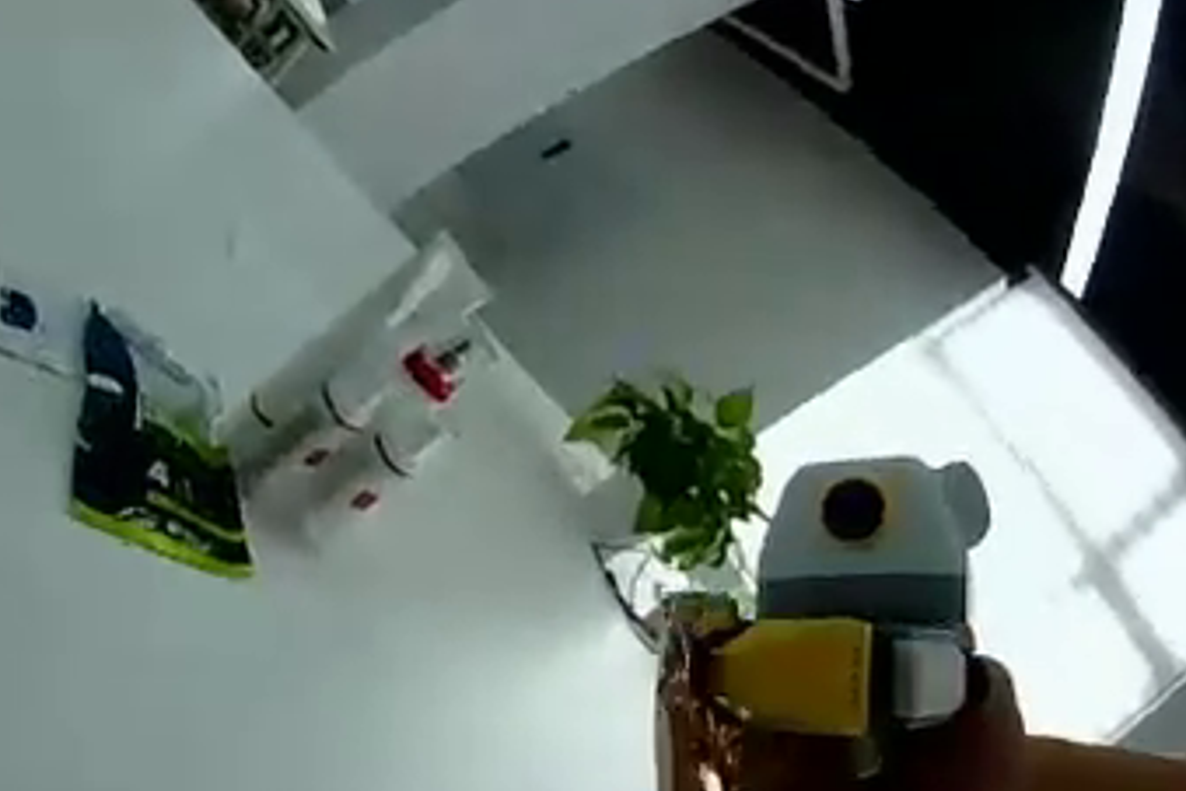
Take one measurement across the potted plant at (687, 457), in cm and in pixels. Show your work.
Real size: about 30.9 cm
Edges: (638, 387), (735, 524)
Size in the image = sqrt((735 - 638)^2 + (524 - 387)^2) = 168 px
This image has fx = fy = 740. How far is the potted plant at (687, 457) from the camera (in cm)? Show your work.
Distance = focal length * real size / size in the image = 740 * 30.9 / 168 = 136.1 cm
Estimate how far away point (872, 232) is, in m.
3.049
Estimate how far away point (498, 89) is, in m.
2.665
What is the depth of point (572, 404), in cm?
304.5
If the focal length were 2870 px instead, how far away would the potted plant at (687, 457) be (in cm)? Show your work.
Distance = focal length * real size / size in the image = 2870 * 30.9 / 168 = 527.9 cm
